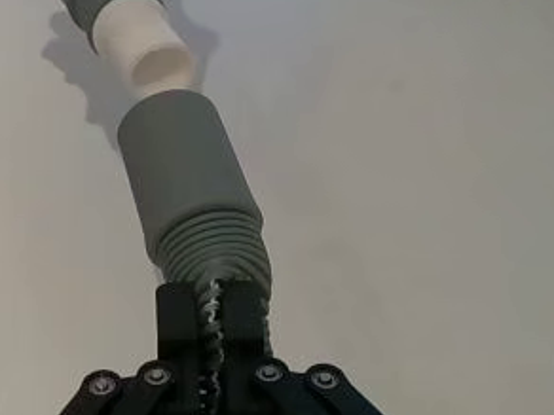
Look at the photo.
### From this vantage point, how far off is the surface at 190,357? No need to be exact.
It's 0.16 m away.

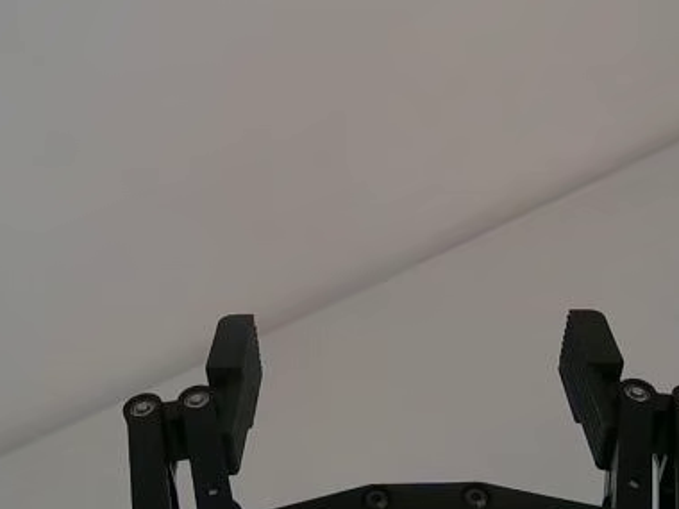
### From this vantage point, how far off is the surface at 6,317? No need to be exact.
It's 0.34 m away.

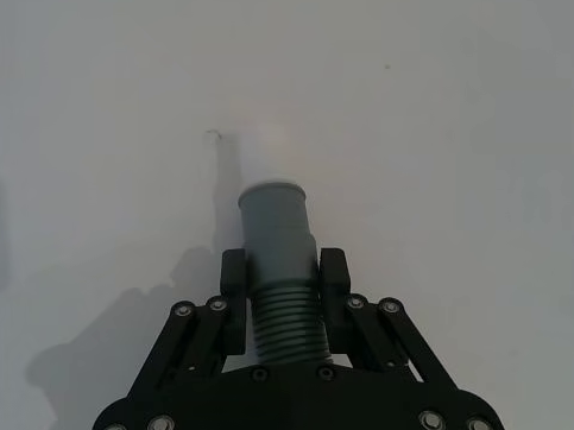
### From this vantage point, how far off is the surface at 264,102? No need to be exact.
It's 0.21 m away.

